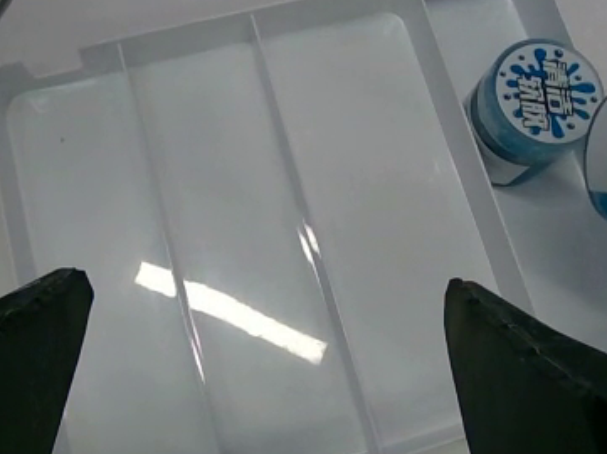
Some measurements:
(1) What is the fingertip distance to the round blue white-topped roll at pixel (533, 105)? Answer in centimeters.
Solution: 25.2 centimeters
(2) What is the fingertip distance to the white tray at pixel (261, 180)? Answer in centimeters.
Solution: 25.3 centimeters
